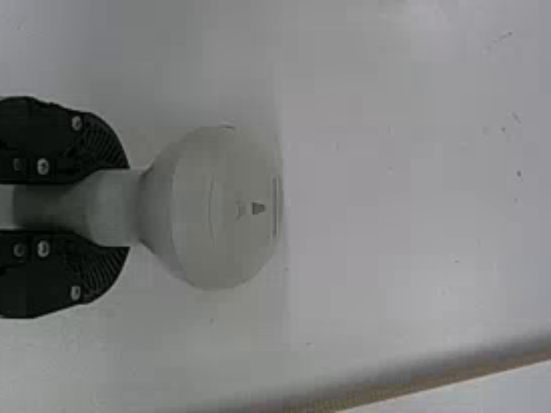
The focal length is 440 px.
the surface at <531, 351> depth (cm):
27.5
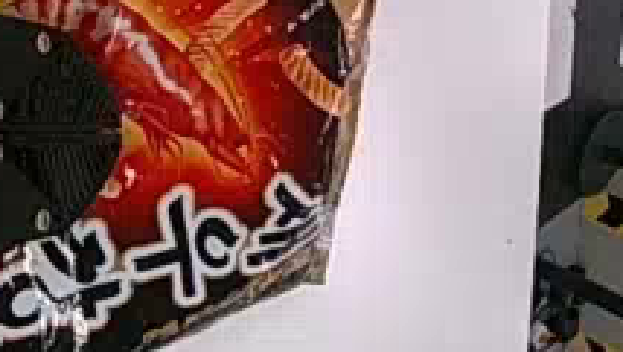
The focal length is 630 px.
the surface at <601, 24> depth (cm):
198.9
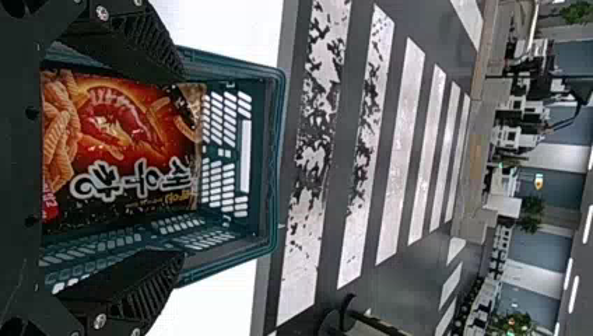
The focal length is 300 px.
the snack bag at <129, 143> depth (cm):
33.7
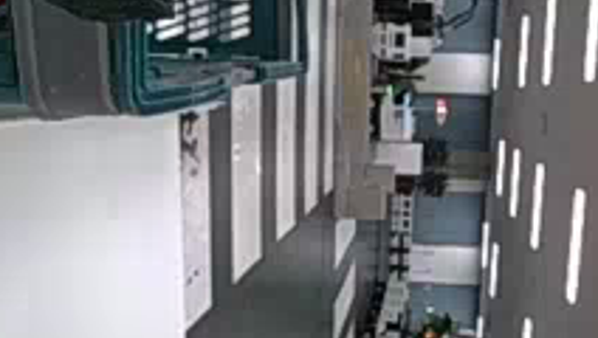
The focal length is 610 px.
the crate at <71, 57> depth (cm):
22.7
